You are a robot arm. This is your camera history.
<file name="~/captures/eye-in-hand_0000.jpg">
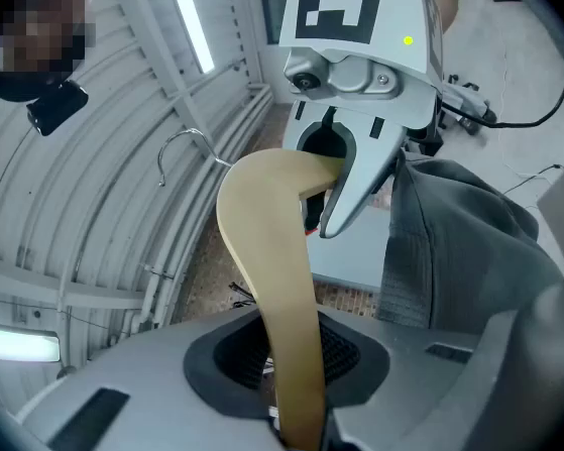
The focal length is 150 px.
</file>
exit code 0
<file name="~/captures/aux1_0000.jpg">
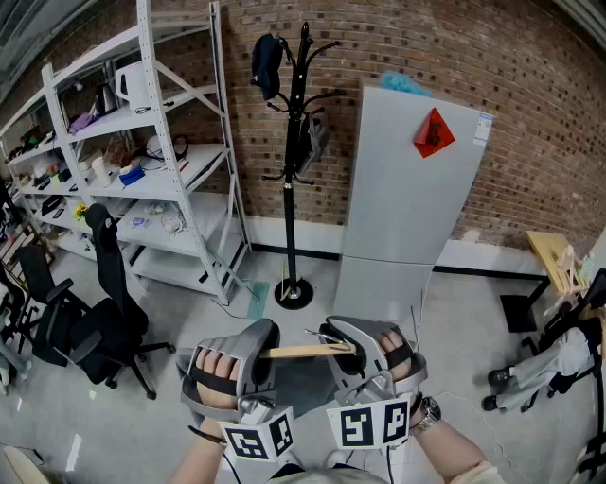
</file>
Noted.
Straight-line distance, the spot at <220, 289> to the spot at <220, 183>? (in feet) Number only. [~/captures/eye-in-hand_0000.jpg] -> 4.1
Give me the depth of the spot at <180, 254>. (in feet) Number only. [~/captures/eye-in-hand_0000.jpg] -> 4.4
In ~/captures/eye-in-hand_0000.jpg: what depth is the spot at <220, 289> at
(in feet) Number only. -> 4.7
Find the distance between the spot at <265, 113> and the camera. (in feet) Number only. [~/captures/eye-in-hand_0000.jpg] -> 8.4
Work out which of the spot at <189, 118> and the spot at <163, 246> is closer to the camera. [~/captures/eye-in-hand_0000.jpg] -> spot at <163, 246>
